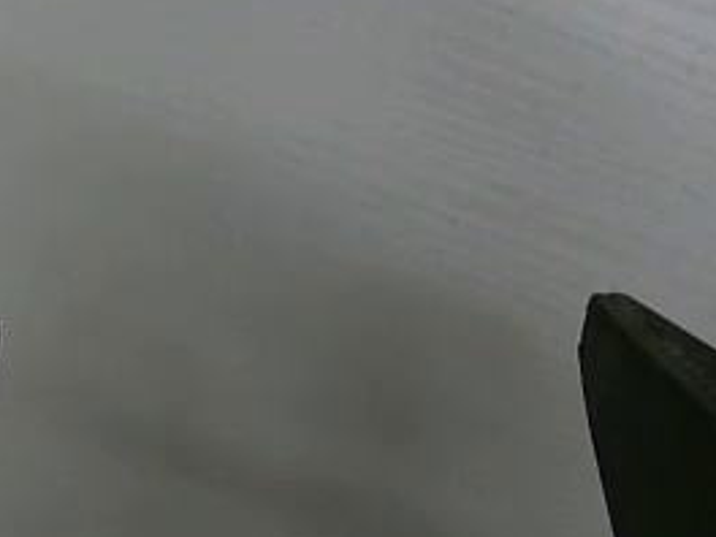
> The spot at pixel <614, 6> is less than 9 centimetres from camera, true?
nope
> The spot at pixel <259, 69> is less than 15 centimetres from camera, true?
nope
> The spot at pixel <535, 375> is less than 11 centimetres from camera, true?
nope
